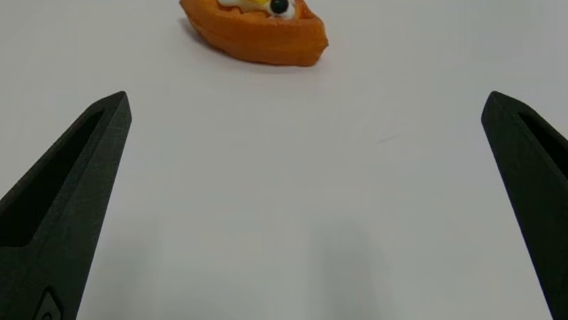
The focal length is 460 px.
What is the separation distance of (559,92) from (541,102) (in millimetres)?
20

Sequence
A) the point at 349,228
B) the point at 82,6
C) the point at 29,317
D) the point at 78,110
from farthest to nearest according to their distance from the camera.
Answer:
the point at 82,6, the point at 78,110, the point at 349,228, the point at 29,317

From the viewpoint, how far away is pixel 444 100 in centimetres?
29.9

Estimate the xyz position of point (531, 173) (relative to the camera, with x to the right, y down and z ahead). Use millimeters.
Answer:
(55, 3, 106)

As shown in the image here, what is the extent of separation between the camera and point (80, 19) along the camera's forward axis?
0.353 metres

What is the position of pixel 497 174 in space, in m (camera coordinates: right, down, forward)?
(0.115, 0.007, 0.256)

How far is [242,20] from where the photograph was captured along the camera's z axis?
0.292 metres

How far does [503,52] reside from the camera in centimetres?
34.2

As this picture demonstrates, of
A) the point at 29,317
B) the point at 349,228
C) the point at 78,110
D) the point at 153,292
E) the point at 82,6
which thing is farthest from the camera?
the point at 82,6

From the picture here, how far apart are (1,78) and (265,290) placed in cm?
23.4

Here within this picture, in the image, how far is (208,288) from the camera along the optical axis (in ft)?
0.662

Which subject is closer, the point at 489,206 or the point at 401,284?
the point at 401,284

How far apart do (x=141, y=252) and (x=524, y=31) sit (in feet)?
1.082

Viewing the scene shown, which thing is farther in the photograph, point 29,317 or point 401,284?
point 401,284

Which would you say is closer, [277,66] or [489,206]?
[489,206]

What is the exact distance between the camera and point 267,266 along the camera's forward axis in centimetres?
21.1

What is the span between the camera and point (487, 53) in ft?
1.114

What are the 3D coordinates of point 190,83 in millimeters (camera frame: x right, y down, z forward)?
(-62, -51, 302)

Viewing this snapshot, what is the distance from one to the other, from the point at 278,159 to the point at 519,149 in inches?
6.17

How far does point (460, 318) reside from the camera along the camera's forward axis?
0.651ft

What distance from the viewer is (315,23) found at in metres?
0.293

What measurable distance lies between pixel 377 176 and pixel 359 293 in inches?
2.75

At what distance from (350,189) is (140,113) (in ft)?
0.445
